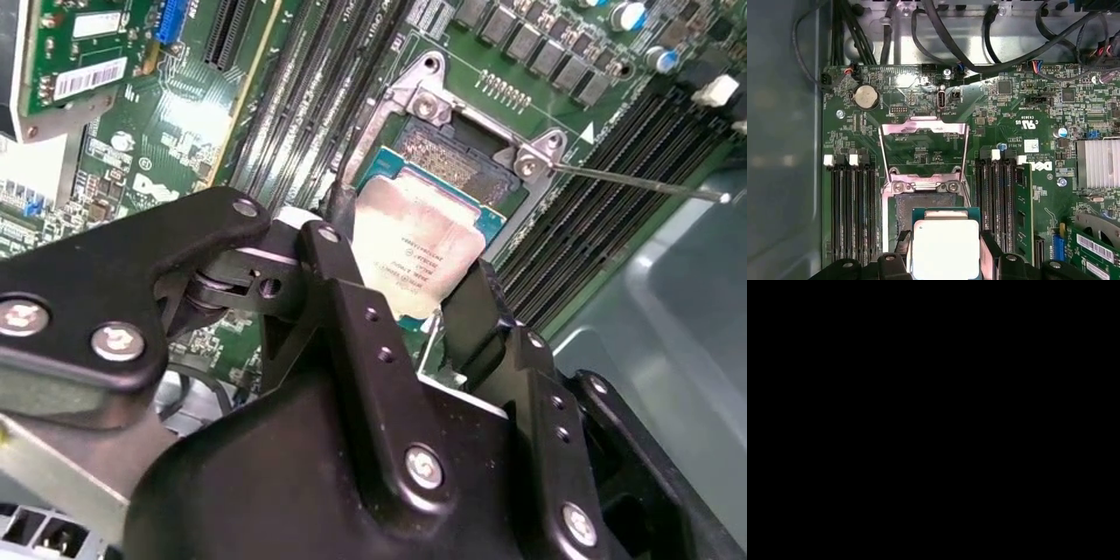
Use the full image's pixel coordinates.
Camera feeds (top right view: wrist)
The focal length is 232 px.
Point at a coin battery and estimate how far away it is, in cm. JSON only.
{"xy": [867, 97], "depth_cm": 20.0}
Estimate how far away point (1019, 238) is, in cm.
18.9
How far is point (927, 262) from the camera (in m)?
0.149
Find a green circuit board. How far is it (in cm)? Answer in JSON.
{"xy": [1009, 116], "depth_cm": 20.7}
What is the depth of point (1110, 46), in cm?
20.3
